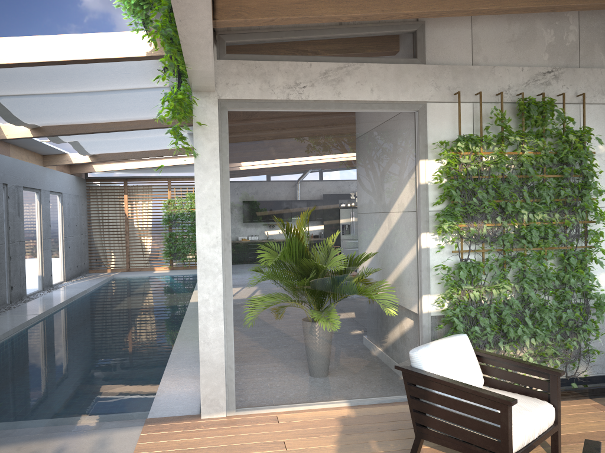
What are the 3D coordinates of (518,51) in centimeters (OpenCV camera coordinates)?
(197, -160, 477)

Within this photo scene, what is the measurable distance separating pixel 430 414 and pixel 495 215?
6.60 feet

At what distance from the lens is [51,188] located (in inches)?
533

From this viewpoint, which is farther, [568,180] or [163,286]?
[163,286]

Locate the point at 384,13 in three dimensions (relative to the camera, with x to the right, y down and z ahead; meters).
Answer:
(0.63, -1.64, 4.03)

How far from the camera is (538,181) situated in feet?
15.5

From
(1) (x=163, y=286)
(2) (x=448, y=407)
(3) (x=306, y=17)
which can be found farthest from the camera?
(1) (x=163, y=286)

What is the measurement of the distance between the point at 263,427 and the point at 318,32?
3.30 metres

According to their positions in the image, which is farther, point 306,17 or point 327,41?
point 327,41

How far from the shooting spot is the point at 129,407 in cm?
489

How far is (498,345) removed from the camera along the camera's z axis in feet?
15.0

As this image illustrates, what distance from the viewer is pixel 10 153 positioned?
11.2 meters

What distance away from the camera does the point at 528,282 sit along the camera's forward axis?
4.62m

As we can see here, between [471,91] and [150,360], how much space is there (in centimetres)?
482

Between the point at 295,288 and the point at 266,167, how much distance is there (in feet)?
3.52

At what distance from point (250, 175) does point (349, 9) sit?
153cm

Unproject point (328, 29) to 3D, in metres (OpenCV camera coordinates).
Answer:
(0.22, -1.69, 4.48)

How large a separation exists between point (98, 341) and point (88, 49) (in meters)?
4.20

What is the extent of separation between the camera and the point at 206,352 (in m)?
4.35

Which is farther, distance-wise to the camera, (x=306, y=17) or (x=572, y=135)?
(x=572, y=135)

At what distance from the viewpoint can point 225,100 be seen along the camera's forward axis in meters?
4.35

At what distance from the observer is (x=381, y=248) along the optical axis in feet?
15.2

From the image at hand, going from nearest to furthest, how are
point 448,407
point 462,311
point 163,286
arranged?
point 448,407
point 462,311
point 163,286
